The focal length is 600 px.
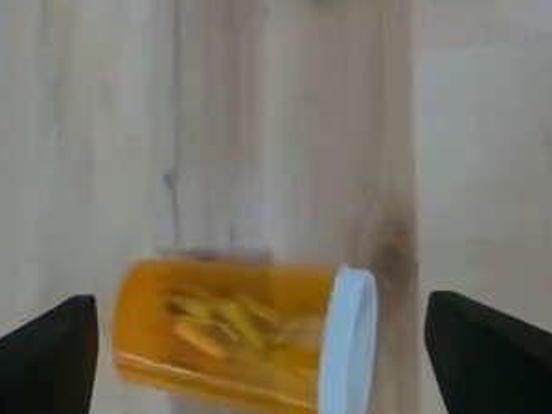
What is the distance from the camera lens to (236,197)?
0.196 metres

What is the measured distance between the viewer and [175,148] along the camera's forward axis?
20.2cm

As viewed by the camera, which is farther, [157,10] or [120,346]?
[157,10]

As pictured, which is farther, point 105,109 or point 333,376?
point 105,109

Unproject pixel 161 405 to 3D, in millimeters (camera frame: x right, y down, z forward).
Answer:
(-39, 68, 198)

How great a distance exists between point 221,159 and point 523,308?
10.1 cm

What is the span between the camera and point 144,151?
0.204m

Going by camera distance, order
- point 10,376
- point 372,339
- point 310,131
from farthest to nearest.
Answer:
point 310,131, point 372,339, point 10,376

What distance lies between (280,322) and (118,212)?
0.075 m

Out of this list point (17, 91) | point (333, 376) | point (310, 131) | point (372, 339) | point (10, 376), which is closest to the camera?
point (10, 376)

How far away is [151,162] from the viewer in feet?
0.667

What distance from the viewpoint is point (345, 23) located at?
192 mm

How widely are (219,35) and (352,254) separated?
8.5 centimetres

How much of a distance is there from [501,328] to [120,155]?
149mm

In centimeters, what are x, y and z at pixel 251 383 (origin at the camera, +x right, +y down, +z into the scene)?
(-0.7, 4.8, 16.2)

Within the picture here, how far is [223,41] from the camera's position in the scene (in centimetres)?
20.0

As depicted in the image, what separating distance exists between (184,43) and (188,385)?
113mm

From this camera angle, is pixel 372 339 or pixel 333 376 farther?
pixel 372 339

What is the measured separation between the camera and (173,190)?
0.660 ft

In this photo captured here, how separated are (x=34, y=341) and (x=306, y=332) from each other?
93mm

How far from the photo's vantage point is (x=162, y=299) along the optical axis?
0.176m

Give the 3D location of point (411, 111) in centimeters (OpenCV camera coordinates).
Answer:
(4.0, -2.9, 18.6)

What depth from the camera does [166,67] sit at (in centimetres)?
20.4
